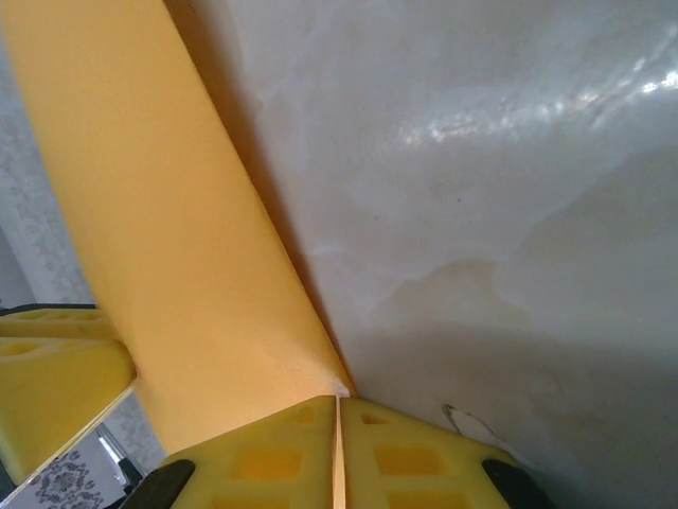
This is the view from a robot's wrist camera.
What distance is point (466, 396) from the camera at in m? 0.066 m
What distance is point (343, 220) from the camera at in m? 0.071 m
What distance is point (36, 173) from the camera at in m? 0.244 m
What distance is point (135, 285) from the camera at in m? 0.132 m
